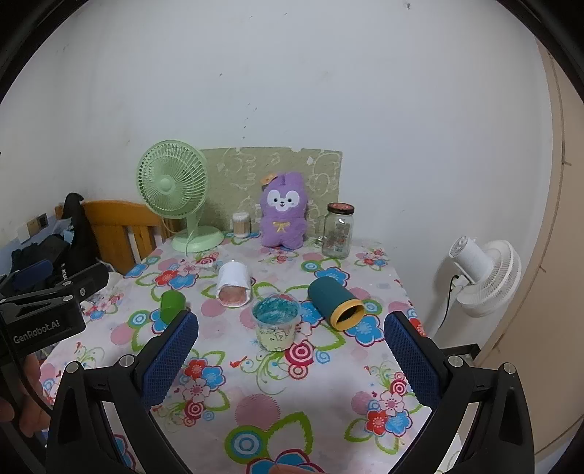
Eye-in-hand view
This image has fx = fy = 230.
Prompt: Width of the purple plush please. No need to be exact.
Response: 123 millimetres

Prompt: For my depth test, please say which of the purple plush and the green fan is the farther object.
Response: The purple plush

Prompt: What is the true length of the purple plush, not its size in pixels? No need to be exact.
Response: 214 millimetres

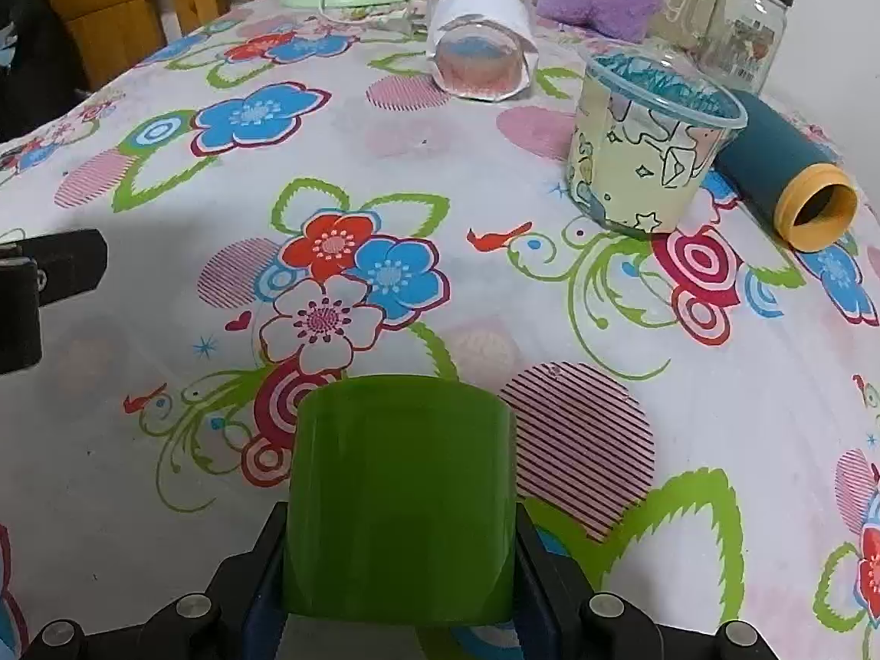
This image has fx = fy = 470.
Prompt: Width of the green cup please. No need to be exact.
Response: 44 millimetres

